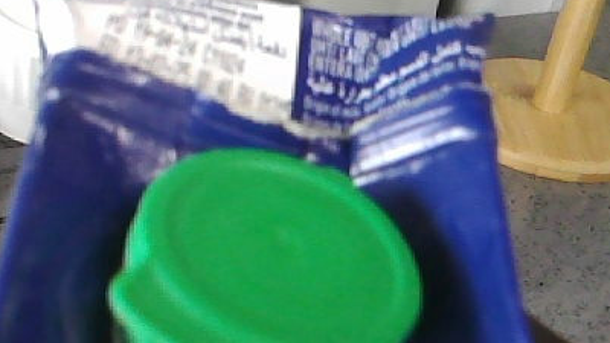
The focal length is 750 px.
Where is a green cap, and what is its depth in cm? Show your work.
Position in the image: (264, 291)
Edge pixels: (126, 244), (401, 341)
Span in pixels = √((401 − 126)² + (341 − 244)²) = 292 px
Actual span ≈ 2.8 cm
Depth = focal length × actual span ÷ span in pixels = 750 × 2.8 ÷ 292 = 7.2 cm
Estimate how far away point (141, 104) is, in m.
0.091
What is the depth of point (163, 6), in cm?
10.8
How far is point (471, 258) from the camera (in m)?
0.082
